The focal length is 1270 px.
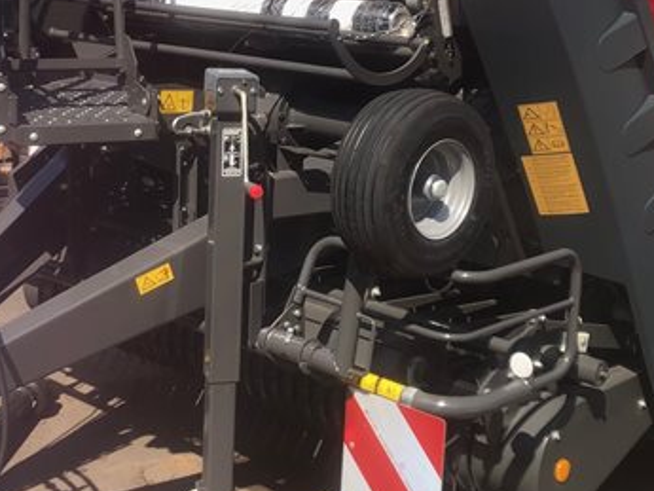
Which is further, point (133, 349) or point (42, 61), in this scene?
point (133, 349)

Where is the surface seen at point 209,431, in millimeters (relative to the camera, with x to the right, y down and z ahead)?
(-303, 475, 3304)

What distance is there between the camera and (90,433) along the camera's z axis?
14.6ft

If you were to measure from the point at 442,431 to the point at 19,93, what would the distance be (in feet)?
4.75

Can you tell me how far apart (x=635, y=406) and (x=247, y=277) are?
1091mm

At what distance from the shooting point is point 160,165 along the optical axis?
3.90 m

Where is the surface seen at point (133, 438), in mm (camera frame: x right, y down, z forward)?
(-669, 665, 4429)

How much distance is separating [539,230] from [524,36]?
57cm

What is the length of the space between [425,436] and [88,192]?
158cm

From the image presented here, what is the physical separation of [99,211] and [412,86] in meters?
1.38

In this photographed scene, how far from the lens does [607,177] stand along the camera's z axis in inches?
122

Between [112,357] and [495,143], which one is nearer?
[495,143]

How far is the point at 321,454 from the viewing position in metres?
4.27

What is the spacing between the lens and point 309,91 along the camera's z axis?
3526mm

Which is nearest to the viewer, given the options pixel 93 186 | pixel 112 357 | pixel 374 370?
pixel 374 370

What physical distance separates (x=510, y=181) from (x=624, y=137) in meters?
0.31

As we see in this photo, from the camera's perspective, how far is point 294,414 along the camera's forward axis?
13.4ft

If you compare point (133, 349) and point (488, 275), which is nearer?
point (488, 275)

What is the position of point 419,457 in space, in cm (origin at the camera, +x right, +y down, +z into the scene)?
(22, 50, 306)

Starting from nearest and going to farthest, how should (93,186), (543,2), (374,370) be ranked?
(543,2) < (374,370) < (93,186)

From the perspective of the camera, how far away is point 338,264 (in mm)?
3664

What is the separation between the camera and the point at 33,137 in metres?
3.14

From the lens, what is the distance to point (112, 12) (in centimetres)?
368
